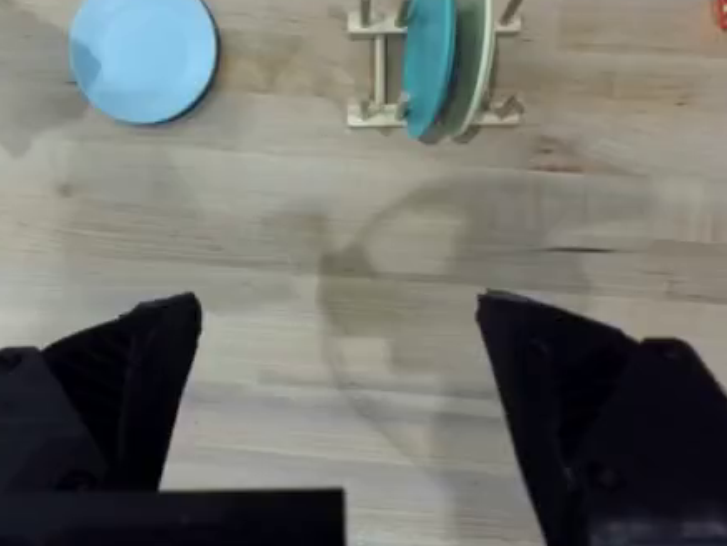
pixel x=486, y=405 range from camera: 48 cm
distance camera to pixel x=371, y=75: 46 cm
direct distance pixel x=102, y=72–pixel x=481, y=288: 34 cm
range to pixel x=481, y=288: 47 cm
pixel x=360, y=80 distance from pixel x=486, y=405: 27 cm
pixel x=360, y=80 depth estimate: 46 cm
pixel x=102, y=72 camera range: 46 cm
